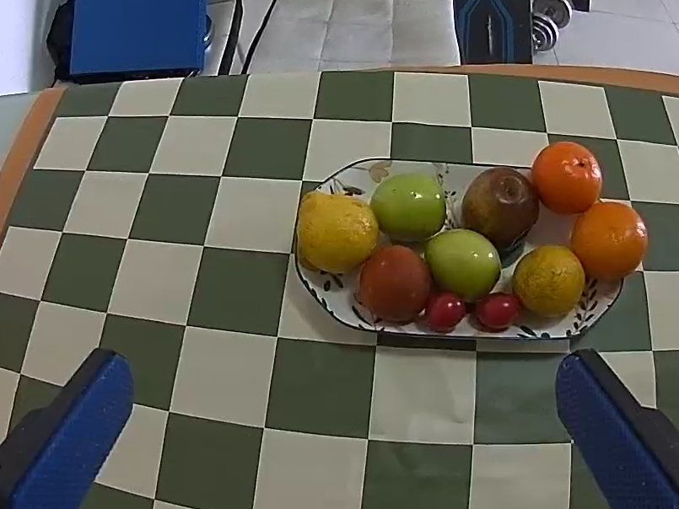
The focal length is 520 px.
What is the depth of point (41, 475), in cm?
6.8
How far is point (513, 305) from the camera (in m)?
0.37
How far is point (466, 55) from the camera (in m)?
1.42
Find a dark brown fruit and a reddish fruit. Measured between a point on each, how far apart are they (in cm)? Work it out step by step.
Dark brown fruit: pixel (498, 200), depth: about 38.8 cm
Reddish fruit: pixel (447, 307), depth: about 36.5 cm
Gap across the image: about 8.9 cm
Depth gap = 38.8 - 36.5 = 2.3 cm
Straight-line distance = sqrt(gap across the image^2 + depth gap^2) = sqrt(8.9^2 + 2.3^2) = 9.2 cm
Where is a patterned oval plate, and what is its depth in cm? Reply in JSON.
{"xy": [335, 292], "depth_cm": 40.7}
